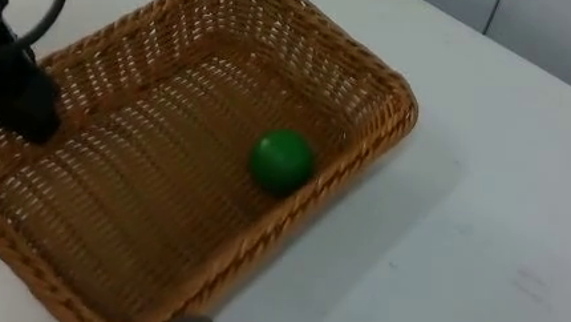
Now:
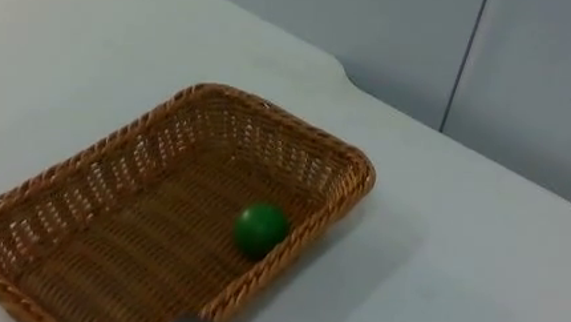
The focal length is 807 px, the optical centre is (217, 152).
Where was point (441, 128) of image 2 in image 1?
[486, 29]
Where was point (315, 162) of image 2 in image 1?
[348, 81]
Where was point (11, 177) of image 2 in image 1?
hidden
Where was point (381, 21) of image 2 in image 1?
out of view
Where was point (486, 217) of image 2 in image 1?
[533, 138]
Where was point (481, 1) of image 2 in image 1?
out of view
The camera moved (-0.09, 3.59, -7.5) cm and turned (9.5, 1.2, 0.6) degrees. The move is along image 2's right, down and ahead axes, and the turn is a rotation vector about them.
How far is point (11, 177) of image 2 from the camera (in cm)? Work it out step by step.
In image 1: hidden, so can't triangulate
Depth ≈ 70.5 cm
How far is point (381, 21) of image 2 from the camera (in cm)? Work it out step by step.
In image 1: out of view, so can't triangulate
Depth ≈ 83.8 cm
